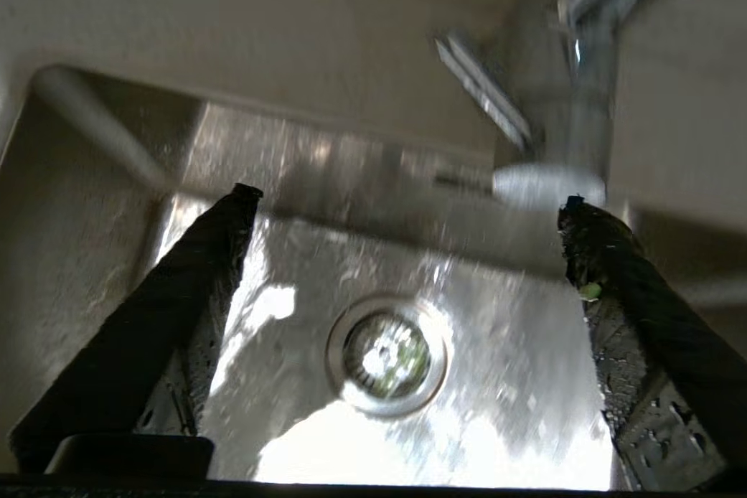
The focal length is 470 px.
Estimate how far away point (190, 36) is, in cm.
24.9
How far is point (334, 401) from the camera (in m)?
0.431
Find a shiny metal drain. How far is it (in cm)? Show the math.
Location: (387, 341)
Edges: (327, 356), (447, 356)
Size in pixels = 447 - 327 = 120 px
True size ≈ 11.3 cm
Depth = focal length * true size / size in pixels = 470 * 11.3 / 120 = 44.3 cm
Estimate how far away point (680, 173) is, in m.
0.268
